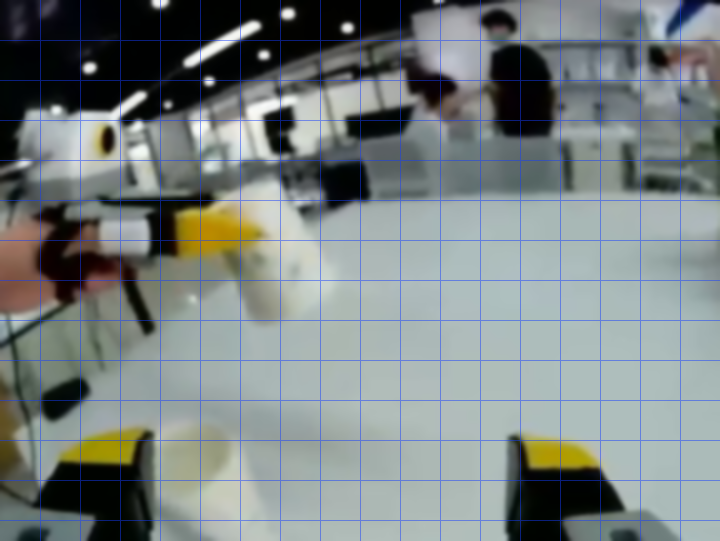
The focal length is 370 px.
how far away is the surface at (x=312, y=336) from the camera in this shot 54.0 cm
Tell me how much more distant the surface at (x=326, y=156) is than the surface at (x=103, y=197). 501.0 cm
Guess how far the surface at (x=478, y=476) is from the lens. 26.9 cm
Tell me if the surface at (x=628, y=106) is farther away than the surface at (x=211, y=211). yes
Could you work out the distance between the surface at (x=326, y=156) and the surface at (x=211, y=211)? 528.2 cm
